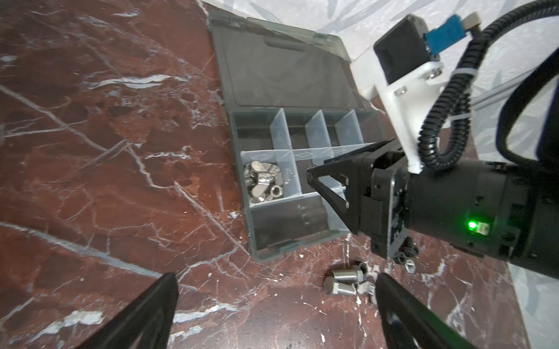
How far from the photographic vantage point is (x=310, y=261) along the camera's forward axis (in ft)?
1.036

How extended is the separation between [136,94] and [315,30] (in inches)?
15.28

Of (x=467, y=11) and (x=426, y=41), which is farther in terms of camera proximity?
(x=467, y=11)

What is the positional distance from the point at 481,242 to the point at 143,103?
0.378 m

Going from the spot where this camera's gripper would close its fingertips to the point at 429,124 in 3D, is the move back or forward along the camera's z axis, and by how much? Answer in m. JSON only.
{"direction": "forward", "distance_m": 0.024}

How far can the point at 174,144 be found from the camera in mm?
282

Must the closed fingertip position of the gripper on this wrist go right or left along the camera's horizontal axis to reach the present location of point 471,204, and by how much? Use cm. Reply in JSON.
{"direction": "right", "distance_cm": 11.5}

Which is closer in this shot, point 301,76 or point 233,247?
point 233,247

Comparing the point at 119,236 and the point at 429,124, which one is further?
the point at 119,236

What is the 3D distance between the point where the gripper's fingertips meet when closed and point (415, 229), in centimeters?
11.6

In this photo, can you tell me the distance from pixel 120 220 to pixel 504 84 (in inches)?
38.73

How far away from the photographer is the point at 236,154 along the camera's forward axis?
0.870 feet

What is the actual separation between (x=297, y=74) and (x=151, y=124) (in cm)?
28.1

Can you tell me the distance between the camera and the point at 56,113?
24.0cm

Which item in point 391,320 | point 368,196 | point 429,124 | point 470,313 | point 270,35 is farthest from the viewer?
point 470,313

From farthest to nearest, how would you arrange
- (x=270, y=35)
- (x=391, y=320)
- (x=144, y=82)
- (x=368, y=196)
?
(x=270, y=35) > (x=144, y=82) > (x=368, y=196) > (x=391, y=320)

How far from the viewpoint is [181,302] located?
0.240 m

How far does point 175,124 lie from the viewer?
0.289 m

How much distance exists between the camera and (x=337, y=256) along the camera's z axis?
0.336 metres

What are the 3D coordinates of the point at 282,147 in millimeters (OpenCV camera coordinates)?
(6, -38, 306)

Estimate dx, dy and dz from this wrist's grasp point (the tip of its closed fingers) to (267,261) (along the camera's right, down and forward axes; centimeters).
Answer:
(-1.3, 5.0, 14.8)

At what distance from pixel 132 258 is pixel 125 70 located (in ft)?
0.792

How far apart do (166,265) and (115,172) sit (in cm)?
12.8

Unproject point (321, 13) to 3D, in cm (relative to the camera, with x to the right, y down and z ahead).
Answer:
(9.2, -31.8, 41.7)

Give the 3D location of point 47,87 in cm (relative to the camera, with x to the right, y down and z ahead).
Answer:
(-28.6, -10.0, 24.2)

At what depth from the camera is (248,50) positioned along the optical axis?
0.369 metres

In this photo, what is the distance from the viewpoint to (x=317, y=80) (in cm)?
41.9
